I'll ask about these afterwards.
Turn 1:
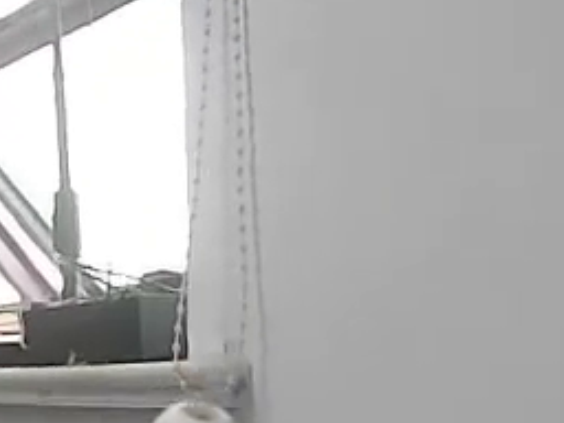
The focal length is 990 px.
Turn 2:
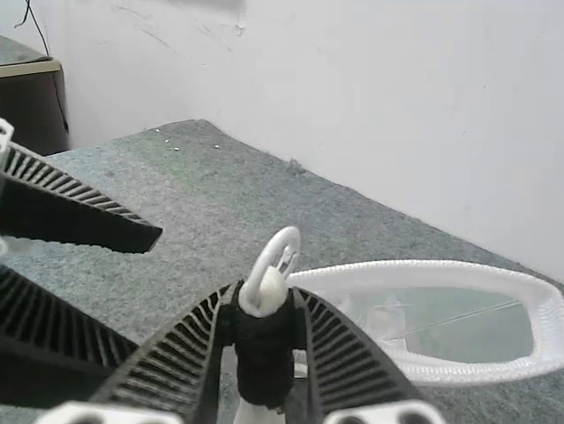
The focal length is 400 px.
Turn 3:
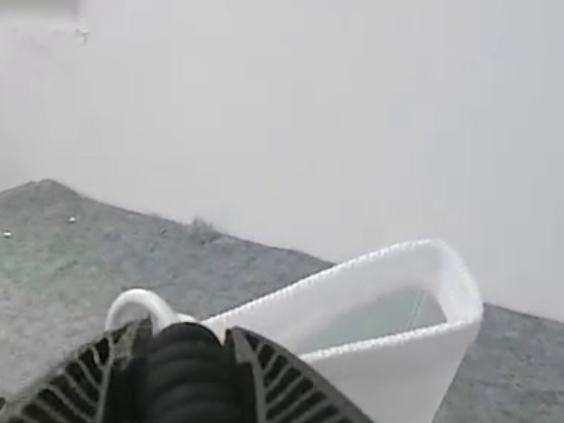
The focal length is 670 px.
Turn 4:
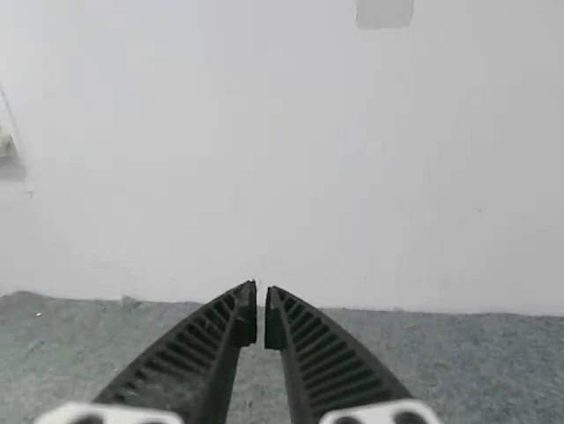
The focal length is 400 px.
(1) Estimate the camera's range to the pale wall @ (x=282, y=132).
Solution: 51.7 cm
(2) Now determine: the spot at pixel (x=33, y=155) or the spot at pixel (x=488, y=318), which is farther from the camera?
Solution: the spot at pixel (x=33, y=155)
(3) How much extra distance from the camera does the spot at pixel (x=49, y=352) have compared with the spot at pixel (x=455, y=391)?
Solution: 15.4 cm
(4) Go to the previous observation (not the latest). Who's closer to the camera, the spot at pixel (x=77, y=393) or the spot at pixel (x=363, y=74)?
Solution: the spot at pixel (x=77, y=393)
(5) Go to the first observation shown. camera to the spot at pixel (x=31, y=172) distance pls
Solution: 137.7 cm
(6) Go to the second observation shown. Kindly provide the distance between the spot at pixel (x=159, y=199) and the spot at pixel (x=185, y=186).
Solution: 4.9 cm
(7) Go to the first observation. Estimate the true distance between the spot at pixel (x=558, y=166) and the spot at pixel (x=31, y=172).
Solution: 98.0 cm
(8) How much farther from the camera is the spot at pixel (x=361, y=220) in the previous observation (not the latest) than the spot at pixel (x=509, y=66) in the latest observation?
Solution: 17.9 cm
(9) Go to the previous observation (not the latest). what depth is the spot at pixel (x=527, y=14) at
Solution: 47.0 cm
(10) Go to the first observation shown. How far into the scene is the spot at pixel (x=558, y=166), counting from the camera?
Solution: 52.8 cm
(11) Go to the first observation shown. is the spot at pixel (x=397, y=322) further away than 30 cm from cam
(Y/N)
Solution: Y
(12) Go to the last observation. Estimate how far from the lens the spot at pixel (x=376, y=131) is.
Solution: 48.5 cm
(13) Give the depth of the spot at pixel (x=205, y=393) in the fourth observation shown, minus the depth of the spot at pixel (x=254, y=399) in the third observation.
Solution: -2.3 cm
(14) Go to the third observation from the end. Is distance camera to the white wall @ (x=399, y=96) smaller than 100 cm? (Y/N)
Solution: Y
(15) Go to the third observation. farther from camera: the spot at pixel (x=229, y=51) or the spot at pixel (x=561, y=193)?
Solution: the spot at pixel (x=229, y=51)
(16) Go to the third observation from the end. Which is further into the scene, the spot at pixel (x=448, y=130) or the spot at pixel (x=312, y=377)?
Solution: the spot at pixel (x=448, y=130)
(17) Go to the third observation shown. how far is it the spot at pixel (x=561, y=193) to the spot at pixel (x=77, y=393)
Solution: 46.8 cm
